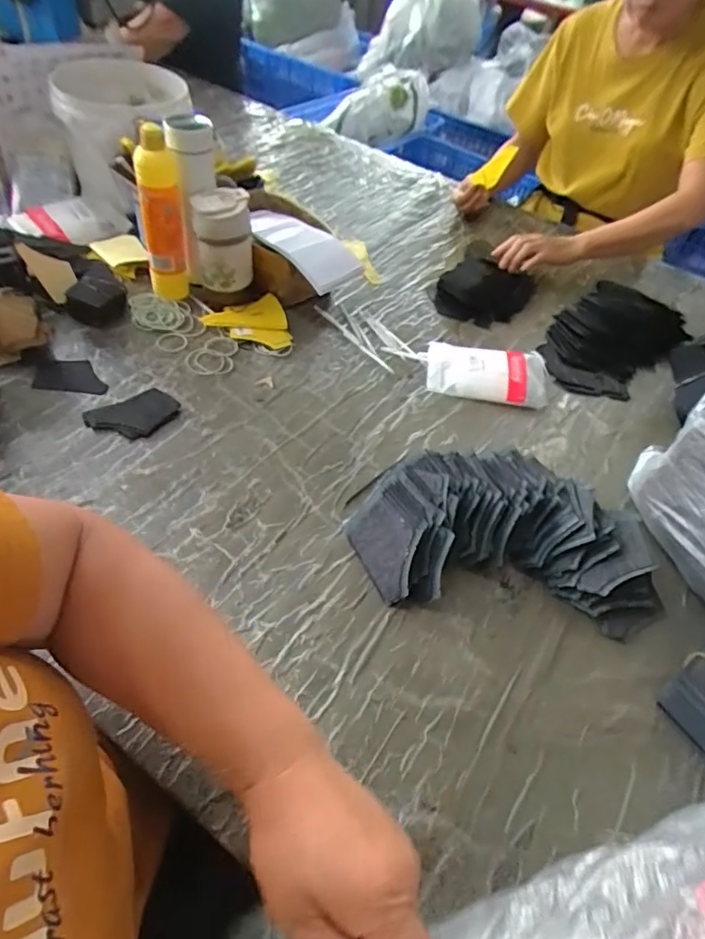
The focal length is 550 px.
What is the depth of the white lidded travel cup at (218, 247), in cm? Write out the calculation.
Edge pixels: (217, 187), (228, 294)
True size ≈ 15.8 cm
Apparent size = √((228 - 217)² + (294 - 187)²) = 108 px
Distance from the camera = focal length × true size / apparent size = 550 × 15.8 / 108 = 80.5 cm
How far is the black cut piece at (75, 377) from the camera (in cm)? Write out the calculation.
Edge pixels: (32, 380), (108, 387)
True size ≈ 10.1 cm
Apparent size = √((108 - 32)² + (387 - 380)²) = 76 px
Distance from the camera = focal length × true size / apparent size = 550 × 10.1 / 76 = 73.1 cm
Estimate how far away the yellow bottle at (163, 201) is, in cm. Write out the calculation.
Edge pixels: (150, 121), (172, 301)
True size ≈ 25.6 cm
Apparent size = √((172 - 150)² + (301 - 121)²) = 181 px
Distance from the camera = focal length × true size / apparent size = 550 × 25.6 / 181 = 77.8 cm
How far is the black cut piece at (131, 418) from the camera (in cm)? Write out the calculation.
Edge pixels: (94, 430), (178, 401)
True size ≈ 11.2 cm
Apparent size = √((178 - 94)² + (430 - 401)²) = 89 px
Distance from the camera = focal length × true size / apparent size = 550 × 11.2 / 89 = 69.2 cm
